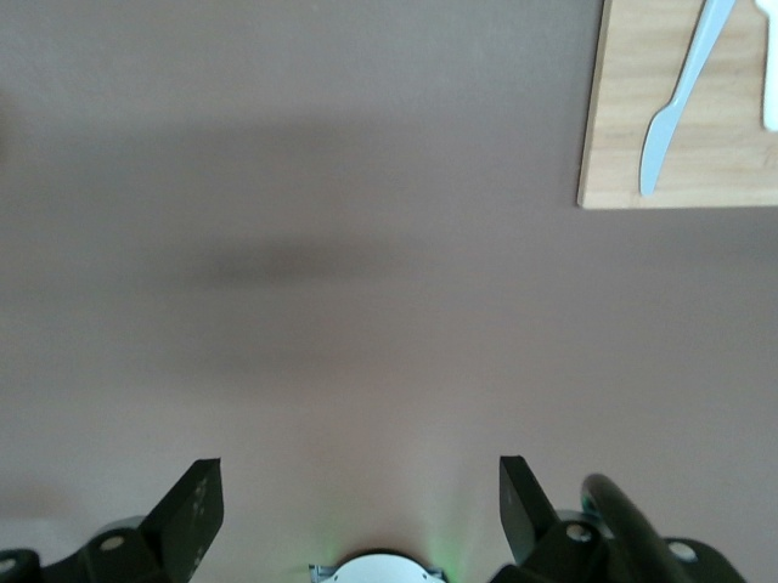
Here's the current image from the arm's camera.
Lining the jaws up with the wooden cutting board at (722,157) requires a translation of 313 millimeters to the right and 152 millimeters up.
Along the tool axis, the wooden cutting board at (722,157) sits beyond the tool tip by 274 millimeters.
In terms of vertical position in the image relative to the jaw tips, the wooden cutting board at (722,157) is further up.
